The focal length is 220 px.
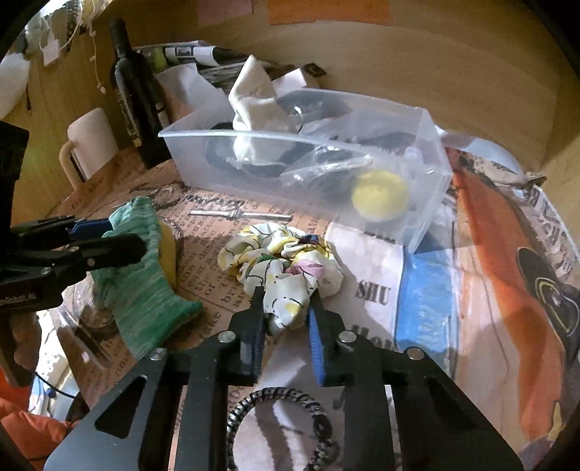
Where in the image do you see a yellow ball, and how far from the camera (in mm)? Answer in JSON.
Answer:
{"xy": [379, 196], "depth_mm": 142}

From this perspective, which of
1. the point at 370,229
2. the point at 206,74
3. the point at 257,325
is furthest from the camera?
the point at 206,74

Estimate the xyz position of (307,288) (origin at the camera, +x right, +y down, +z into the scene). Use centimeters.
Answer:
(1.2, 2.4, 11.1)

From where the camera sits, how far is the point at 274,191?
0.19 meters

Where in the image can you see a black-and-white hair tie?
(283, 428)

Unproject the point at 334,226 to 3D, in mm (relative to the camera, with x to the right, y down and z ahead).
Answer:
(40, -11, 176)

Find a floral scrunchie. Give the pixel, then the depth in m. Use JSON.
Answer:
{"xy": [279, 261], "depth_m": 0.130}

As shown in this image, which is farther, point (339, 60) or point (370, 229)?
point (339, 60)

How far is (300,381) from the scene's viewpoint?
102 millimetres

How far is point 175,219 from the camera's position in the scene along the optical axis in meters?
0.21

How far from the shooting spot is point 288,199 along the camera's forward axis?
0.19 m

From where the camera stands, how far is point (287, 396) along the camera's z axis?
9.2 centimetres

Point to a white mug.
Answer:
(91, 145)

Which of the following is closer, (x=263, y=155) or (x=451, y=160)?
(x=263, y=155)

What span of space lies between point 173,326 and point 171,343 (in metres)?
0.02

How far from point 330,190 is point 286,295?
0.297 ft

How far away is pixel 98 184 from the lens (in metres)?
0.28

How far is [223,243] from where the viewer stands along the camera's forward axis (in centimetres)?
17.7

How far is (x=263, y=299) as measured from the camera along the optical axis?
0.349ft

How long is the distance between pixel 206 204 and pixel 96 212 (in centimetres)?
17.8

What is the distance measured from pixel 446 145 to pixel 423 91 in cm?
9.6
